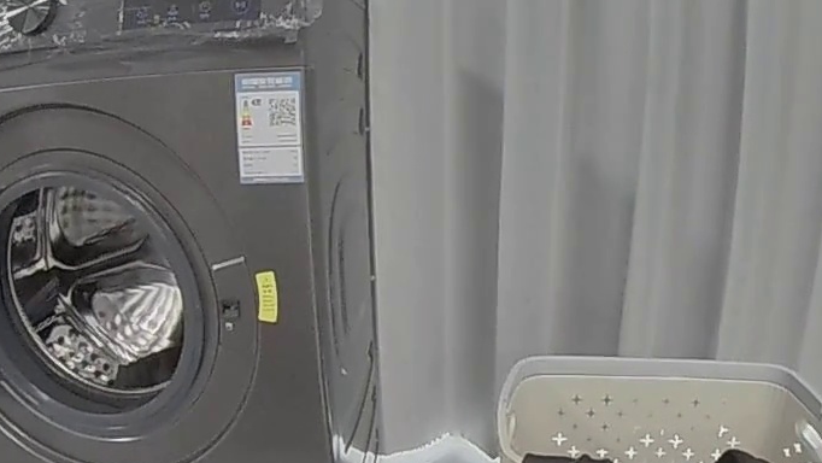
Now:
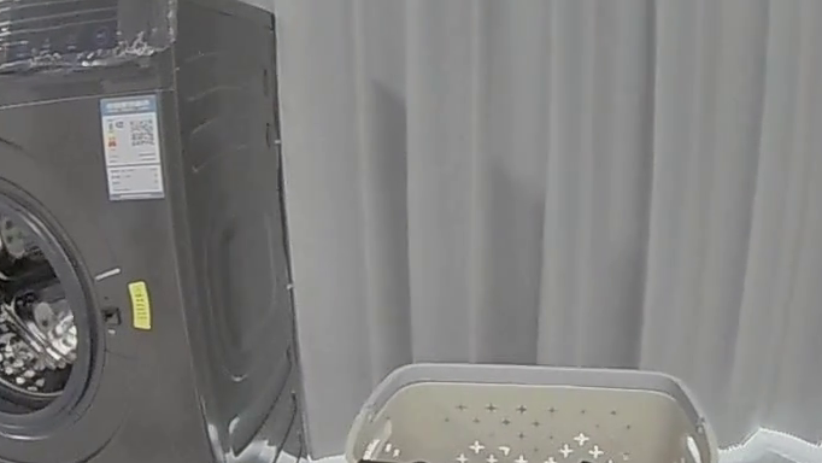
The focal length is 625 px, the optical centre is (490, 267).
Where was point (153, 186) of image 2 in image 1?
[292, 169]
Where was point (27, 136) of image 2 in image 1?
[140, 112]
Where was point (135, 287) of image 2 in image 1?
[263, 277]
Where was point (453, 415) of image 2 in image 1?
[569, 407]
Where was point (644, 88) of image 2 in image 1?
[730, 88]
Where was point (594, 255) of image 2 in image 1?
[676, 250]
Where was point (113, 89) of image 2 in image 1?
[251, 64]
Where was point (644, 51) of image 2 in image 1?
[731, 52]
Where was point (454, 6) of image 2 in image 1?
out of view
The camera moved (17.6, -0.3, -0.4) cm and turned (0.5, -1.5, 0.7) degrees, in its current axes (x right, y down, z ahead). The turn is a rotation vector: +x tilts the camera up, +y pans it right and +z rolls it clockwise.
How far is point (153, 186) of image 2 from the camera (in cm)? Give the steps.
Same point in image 1: (292, 169)
Lens distortion: too large to triangulate
Estimated depth: about 61.8 cm
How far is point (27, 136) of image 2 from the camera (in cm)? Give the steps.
Same point in image 1: (140, 112)
Lens distortion: too large to triangulate
Estimated depth: about 59.5 cm
